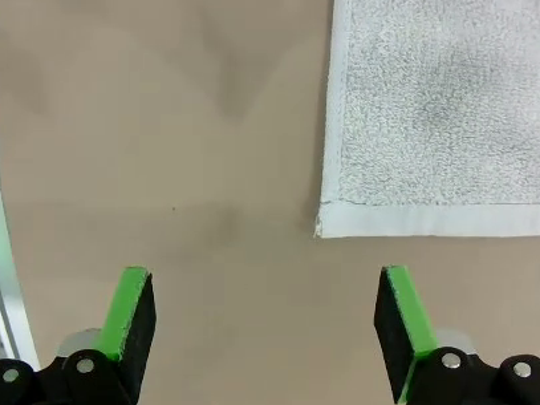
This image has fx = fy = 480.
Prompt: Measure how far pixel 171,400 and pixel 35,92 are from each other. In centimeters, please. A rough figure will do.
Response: Estimated: 19 centimeters.

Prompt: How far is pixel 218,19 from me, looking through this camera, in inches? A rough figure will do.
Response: I'd estimate 7 inches.

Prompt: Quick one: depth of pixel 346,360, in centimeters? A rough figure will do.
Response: About 25 centimeters from the camera.

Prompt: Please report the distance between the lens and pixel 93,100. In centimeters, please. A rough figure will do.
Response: Somewhere near 18 centimeters.

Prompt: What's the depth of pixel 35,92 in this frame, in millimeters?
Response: 182 millimeters or so.

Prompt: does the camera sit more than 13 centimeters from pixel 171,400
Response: Yes.

